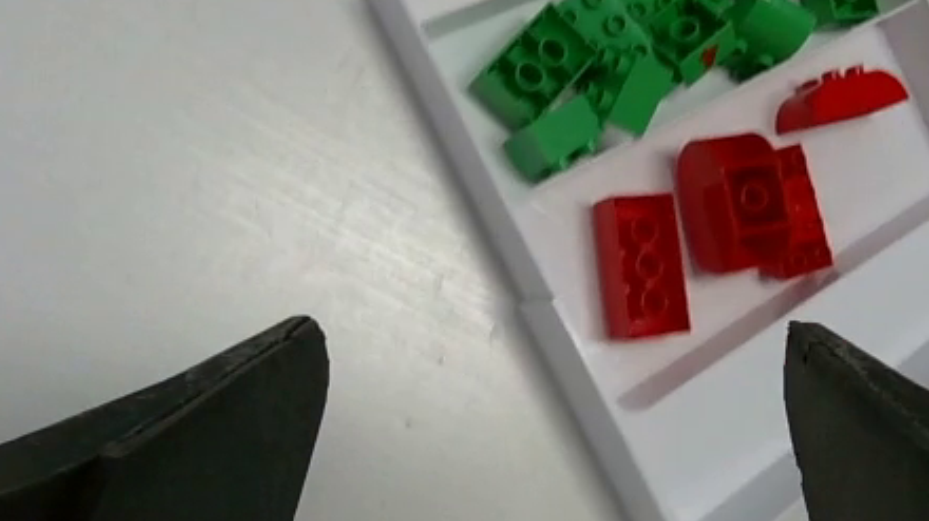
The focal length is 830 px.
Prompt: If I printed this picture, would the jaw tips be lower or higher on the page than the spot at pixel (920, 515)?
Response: Higher.

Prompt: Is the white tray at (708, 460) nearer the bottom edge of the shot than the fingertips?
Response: Yes.

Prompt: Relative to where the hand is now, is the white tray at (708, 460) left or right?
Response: Right.

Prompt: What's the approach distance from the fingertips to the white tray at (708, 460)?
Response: 3.5 inches.

